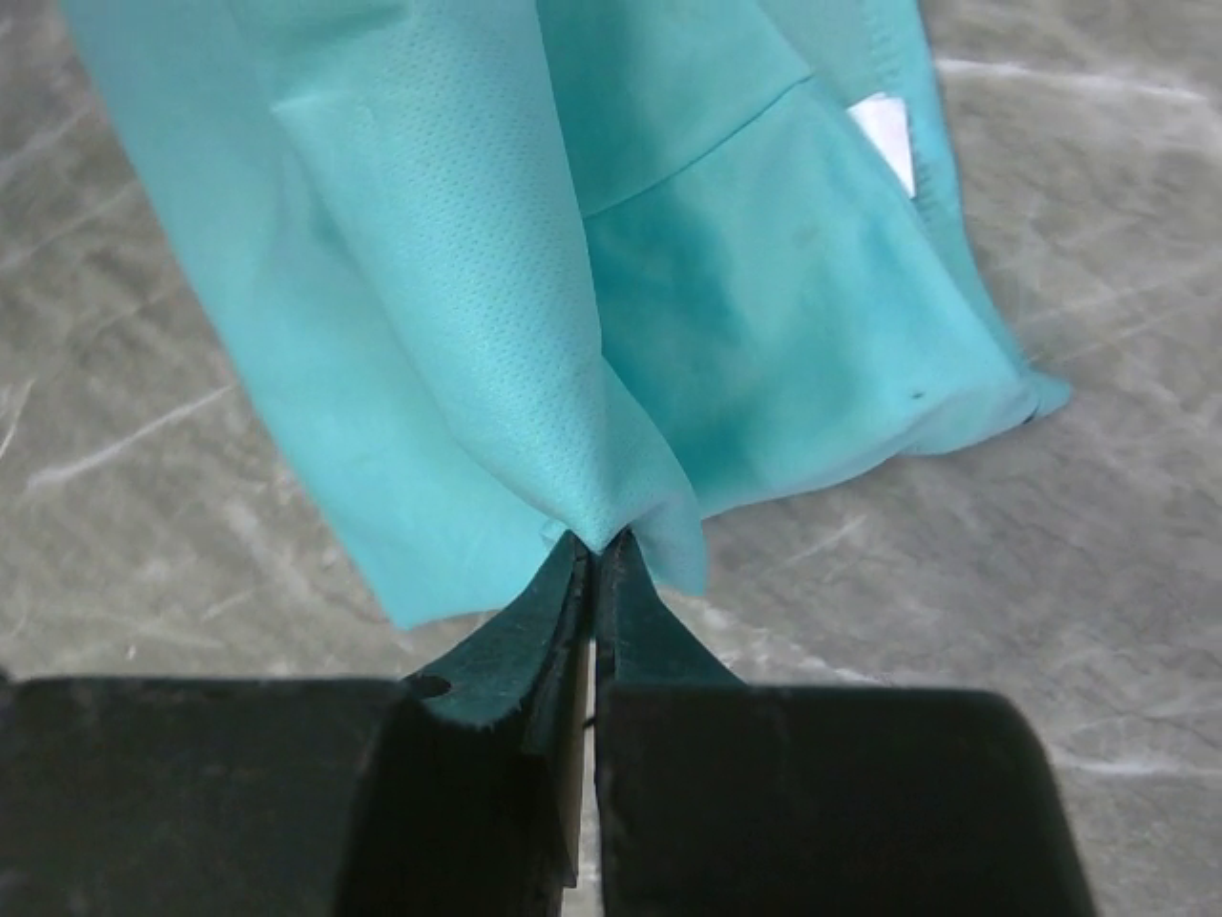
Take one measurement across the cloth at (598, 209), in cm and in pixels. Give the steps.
Physical span ≈ 23.5 cm
Opposite edges: (230, 353), (933, 79)
Apparent span = √((933 − 230)² + (353 − 79)²) = 755 px
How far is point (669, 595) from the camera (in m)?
0.253
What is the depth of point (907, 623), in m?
0.236
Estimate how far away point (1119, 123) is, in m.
0.184
